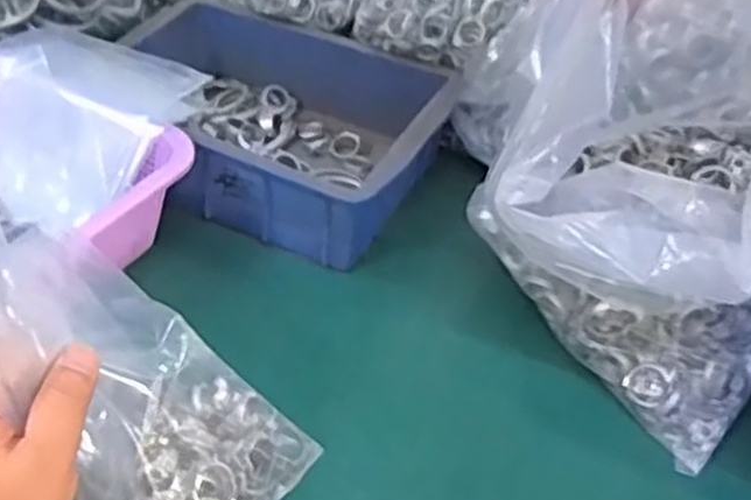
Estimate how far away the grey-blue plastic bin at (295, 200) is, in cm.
64.5
